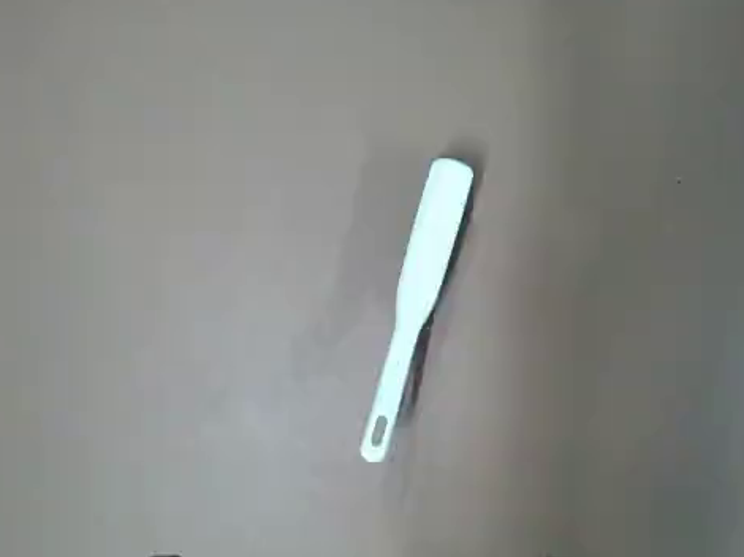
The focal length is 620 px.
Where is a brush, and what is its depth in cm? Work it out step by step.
Position in the image: (417, 306)
Opposite edges: (366, 459), (456, 160)
Span in the image = √((456 − 366)² + (459 − 160)²) = 312 px
Real span ≈ 27.6 cm
Distance = focal length × real span ÷ span in the image = 620 × 27.6 ÷ 312 = 54.8 cm
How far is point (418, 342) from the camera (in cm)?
60.9
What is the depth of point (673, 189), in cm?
57.7
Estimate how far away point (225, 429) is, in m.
0.630
